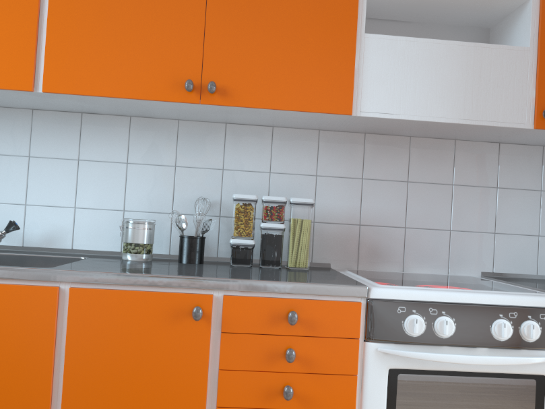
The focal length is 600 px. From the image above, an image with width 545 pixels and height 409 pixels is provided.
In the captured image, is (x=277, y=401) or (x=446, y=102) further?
(x=446, y=102)

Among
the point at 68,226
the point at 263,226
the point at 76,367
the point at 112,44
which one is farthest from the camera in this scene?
the point at 68,226

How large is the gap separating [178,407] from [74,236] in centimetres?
94

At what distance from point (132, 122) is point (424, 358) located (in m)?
1.41

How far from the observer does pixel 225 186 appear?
2365mm

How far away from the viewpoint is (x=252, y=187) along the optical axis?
2.37m

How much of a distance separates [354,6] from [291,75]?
33 centimetres

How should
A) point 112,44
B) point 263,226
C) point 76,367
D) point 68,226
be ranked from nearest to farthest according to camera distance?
point 76,367
point 112,44
point 263,226
point 68,226

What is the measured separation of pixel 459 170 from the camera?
2.43 m

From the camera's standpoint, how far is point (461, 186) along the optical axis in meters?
2.43

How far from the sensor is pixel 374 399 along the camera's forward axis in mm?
1706

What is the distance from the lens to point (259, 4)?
2030mm

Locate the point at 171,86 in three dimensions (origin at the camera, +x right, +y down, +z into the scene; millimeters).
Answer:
(-338, -394, 2004)

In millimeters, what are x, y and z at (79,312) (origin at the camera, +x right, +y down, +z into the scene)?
(-536, 301, 1660)

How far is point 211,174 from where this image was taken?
2.36 meters

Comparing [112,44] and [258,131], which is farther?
[258,131]

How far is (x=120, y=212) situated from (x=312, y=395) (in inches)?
42.6

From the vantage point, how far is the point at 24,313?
1.65 meters

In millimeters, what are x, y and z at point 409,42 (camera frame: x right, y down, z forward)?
(478, -562, 2072)

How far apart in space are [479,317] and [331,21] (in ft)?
3.55

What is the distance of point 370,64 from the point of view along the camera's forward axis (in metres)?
2.06

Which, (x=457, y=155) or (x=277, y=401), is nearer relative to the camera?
(x=277, y=401)

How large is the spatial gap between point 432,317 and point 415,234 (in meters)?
0.73
